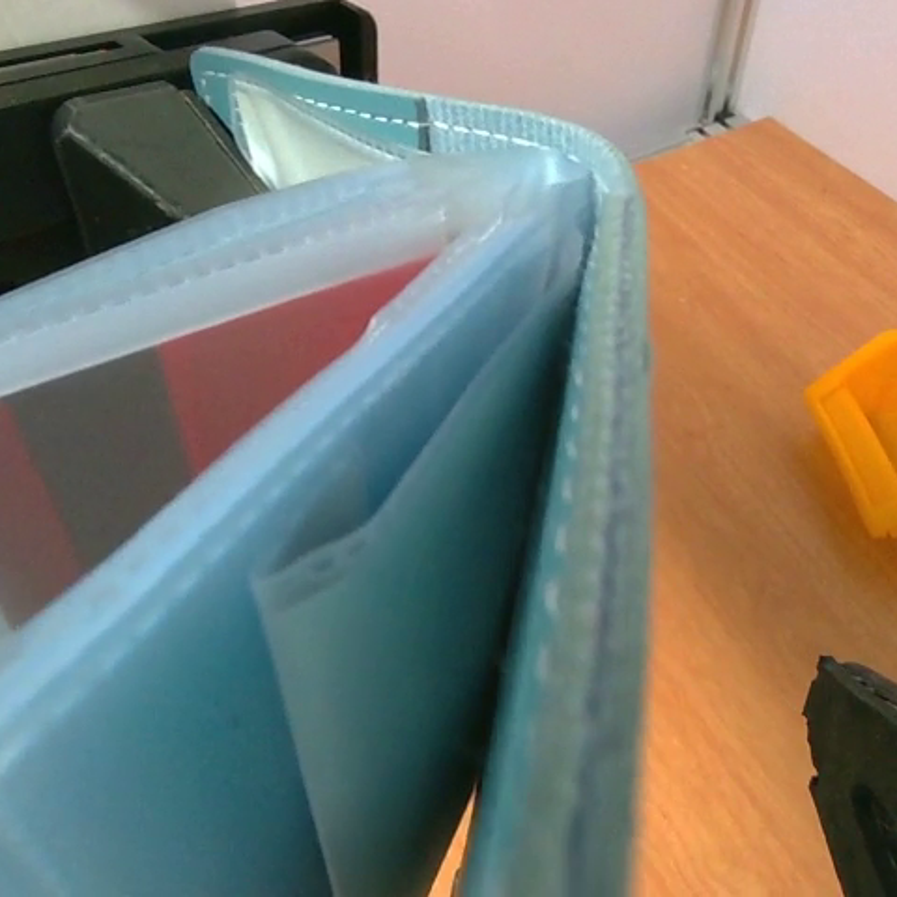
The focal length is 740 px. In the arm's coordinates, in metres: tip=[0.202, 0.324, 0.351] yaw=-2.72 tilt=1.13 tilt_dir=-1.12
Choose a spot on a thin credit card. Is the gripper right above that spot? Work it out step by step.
Thin credit card: at (45, 475)
Going straight down, the gripper lands at: (466, 703)
Offset right in the picture ~ -0.039 m
Offset up in the picture ~ 0.008 m
Picture right, in the arm's axes = (cos(yaw), sin(yaw)) = (cos(-2.72), sin(-2.72)) = (-0.912, -0.409)
Picture up, in the arm's axes = (-sin(yaw), cos(yaw)) = (0.409, -0.912)
Move = offset right * picture right + offset up * picture up = -0.039 * (-0.912, -0.409) + 0.008 * (0.409, -0.912) = (0.039, 0.009) m
Goal = tip + move = (0.202, 0.324) + (0.039, 0.009) = (0.241, 0.333) m
Length of the move = sqrt(0.039**2 + 0.009**2) = 0.040 m
Lined up (within 0.02 m)? 0.040 >= 0.02, so no
